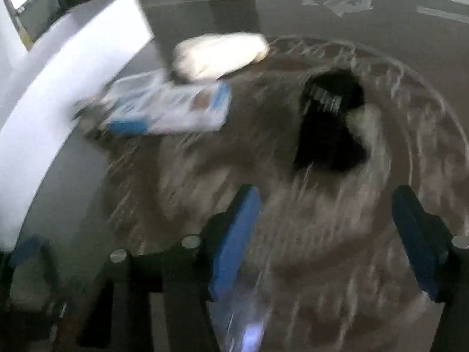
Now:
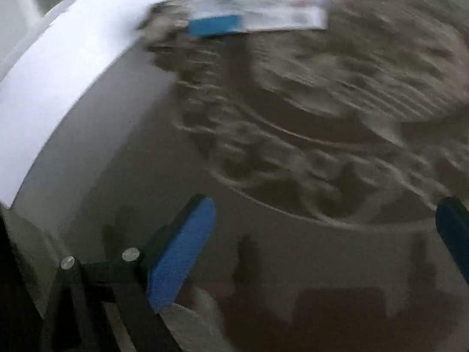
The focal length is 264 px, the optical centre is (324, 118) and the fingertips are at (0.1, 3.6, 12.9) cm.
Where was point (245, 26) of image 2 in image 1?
[155, 128]
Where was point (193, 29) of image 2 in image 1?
[112, 131]
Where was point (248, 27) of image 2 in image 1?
[158, 129]
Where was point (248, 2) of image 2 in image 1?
[157, 98]
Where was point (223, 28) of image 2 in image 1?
[136, 131]
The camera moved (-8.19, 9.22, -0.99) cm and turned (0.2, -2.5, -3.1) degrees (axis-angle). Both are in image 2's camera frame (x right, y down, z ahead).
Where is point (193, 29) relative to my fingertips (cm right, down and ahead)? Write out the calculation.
In image 1: (112, 131)
Lens distortion: too large to triangulate
Depth by eye ≈ 24.5 cm
Right of the camera ≈ -14.0 cm
Down from the camera ≈ -9.5 cm
Offset = (right, down, depth) - fingertips = (-14.0, -9.5, 24.5) - (0.1, 3.6, 12.9) = (-14.1, -13.1, 11.6) cm
Between the fingers? no
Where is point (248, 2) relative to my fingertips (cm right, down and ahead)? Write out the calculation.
In image 1: (157, 98)
Lens distortion: too large to triangulate
Depth by eye ≈ 24.9 cm
Right of the camera ≈ -8.0 cm
Down from the camera ≈ -12.1 cm
Offset = (right, down, depth) - fingertips = (-8.0, -12.1, 24.9) - (0.1, 3.6, 12.9) = (-8.1, -15.7, 12.0) cm
Between the fingers? no
